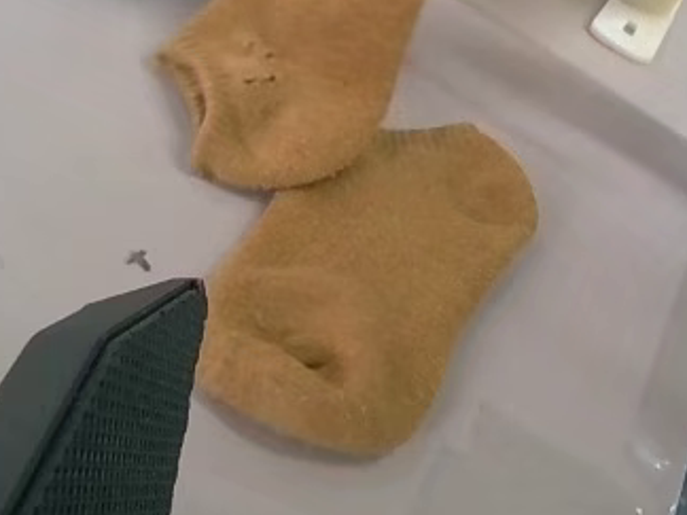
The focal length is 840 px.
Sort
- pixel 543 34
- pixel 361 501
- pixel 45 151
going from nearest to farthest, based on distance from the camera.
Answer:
pixel 361 501 < pixel 45 151 < pixel 543 34

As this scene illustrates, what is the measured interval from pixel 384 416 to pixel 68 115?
148mm

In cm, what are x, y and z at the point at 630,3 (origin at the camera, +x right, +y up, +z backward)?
(19.2, 17.0, -53.9)

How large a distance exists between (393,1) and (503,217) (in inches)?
3.56

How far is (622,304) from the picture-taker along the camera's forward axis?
0.322 metres

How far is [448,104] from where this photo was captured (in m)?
0.379

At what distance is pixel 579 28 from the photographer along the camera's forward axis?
0.495m

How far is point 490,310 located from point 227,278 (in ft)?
0.318

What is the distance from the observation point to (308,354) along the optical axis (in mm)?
239

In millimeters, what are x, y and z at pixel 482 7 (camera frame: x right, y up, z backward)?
(79, 143, -468)

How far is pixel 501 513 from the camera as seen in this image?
23.3 centimetres

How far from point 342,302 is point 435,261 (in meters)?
0.046

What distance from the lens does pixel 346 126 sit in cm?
30.2

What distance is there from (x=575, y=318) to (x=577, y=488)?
7.6 cm

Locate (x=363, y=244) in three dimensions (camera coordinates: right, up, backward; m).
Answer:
(0.007, 0.004, -0.276)

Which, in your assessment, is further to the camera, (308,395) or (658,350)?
(658,350)

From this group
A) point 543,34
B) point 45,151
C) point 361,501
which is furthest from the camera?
point 543,34

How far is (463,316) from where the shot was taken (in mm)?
273

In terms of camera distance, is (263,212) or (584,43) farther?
(584,43)

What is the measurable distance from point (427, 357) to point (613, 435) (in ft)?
0.235

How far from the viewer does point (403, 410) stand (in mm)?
236

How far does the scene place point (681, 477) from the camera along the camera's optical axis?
26.7cm

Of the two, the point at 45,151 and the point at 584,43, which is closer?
the point at 45,151
